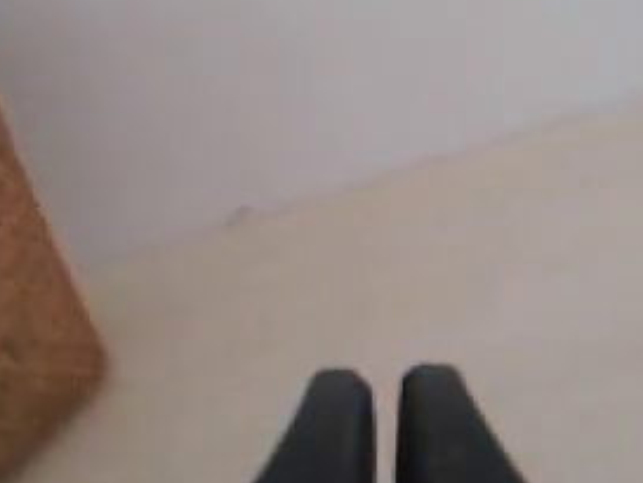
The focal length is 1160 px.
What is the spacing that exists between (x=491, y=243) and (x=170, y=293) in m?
0.213

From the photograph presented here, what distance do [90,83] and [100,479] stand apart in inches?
10.33

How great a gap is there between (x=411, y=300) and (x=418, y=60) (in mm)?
169

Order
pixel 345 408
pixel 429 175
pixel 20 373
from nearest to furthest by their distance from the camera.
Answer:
pixel 345 408 → pixel 20 373 → pixel 429 175

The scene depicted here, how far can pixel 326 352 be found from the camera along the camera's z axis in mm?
586

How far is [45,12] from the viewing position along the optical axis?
0.698 m

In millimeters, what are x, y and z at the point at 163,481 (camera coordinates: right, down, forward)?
(-71, 108, 543)

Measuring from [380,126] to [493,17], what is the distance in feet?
0.325

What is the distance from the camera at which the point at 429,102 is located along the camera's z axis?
2.311 feet

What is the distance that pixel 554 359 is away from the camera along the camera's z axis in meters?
0.503

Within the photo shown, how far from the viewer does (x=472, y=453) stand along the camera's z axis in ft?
0.321

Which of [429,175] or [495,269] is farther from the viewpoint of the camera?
[429,175]

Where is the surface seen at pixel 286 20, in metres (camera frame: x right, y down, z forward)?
(-0.021, -0.132, 0.685)

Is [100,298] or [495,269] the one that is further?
[100,298]

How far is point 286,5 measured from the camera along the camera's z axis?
0.680m

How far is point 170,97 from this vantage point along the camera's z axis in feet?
2.362

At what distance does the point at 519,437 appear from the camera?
0.469m

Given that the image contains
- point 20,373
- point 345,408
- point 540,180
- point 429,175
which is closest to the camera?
point 345,408

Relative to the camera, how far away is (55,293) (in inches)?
23.60

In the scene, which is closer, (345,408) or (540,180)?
(345,408)

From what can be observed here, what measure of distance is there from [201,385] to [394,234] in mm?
141

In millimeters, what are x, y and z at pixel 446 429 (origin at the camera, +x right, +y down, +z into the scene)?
(11, 16, 102)

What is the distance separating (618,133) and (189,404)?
0.931 feet
